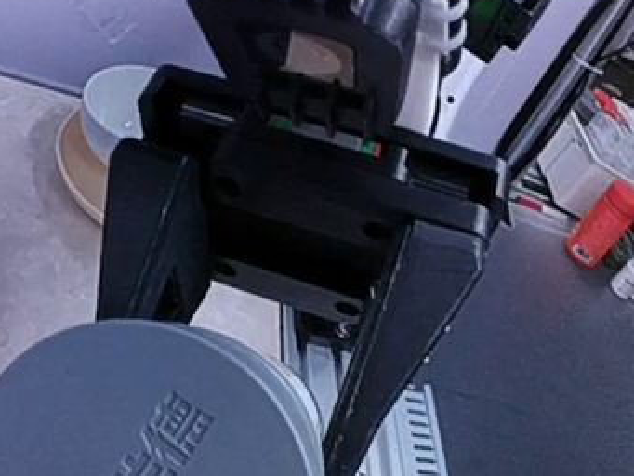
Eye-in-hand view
Input: Find the distance between the point at [88, 121] and the camera.
Output: 49.0 cm.
Input: Please determine how far apart the point at [47, 281] and the point at [149, 277] are.
Output: 32.8 cm.
Input: Let me know the depth of the point at [149, 277].
Output: 14.9 cm.
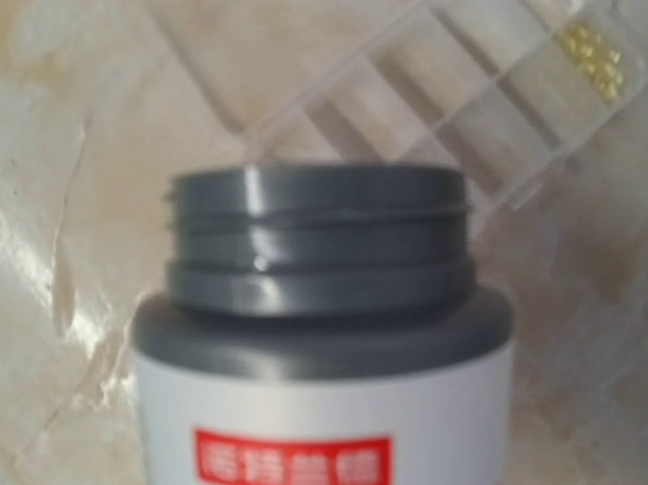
Input: Find the distance between the point at [301, 125] and the camera.
Output: 17.6 cm.
Input: Please determine how far apart the point at [301, 125] and the point at [575, 285] are.
Output: 10.7 cm.
Input: Let me know the depth of the point at [223, 12].
Output: 17.7 cm.
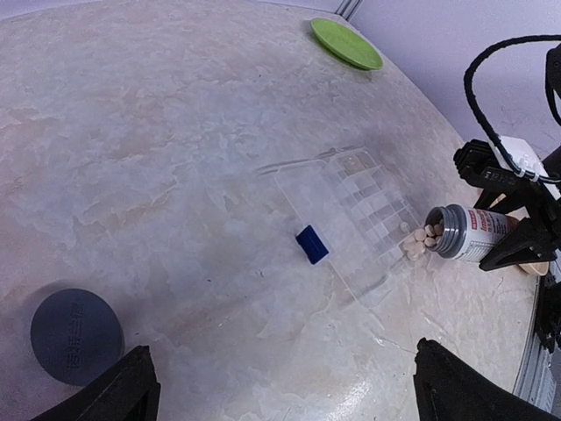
Input: Find the distance between the point at [130, 393] and the camera.
Output: 7.5 cm.
Input: Please determine how far apart the point at [58, 242] and the point at [422, 390] are.
Output: 20.3 cm.
Input: Let me know the depth of the point at [502, 115].
Output: 53.2 cm.
